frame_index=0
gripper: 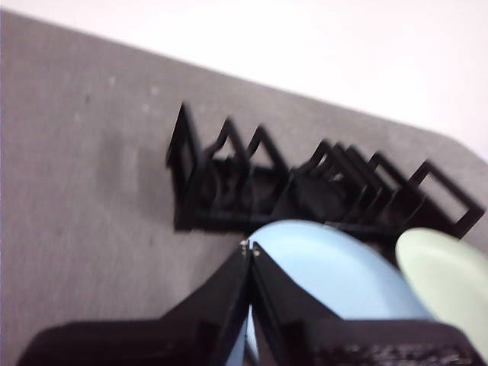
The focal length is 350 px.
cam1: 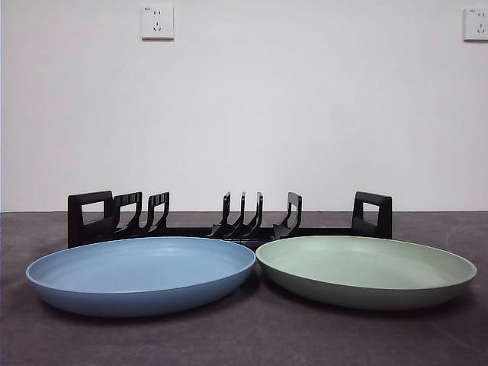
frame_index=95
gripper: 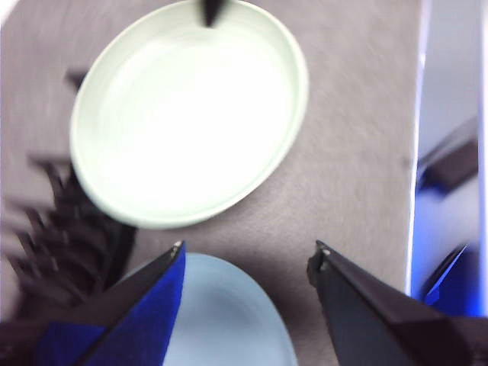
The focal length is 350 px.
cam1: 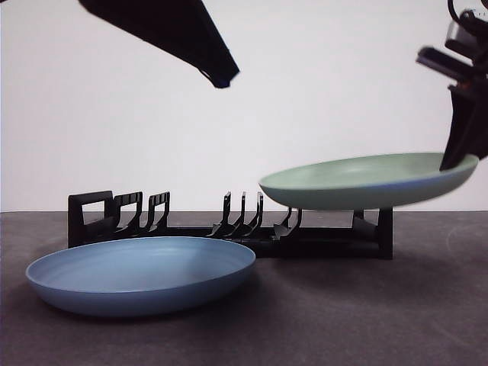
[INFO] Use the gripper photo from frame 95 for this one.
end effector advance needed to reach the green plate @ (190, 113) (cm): 22.2
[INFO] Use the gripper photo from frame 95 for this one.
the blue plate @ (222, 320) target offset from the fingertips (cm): 2.5 to the left, then 14.4 down, then 13.3 forward
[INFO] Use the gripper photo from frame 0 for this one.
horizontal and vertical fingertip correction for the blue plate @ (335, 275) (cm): 8.9 to the right, then 14.6 down
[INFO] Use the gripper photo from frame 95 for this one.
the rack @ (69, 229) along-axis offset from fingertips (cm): 19.5
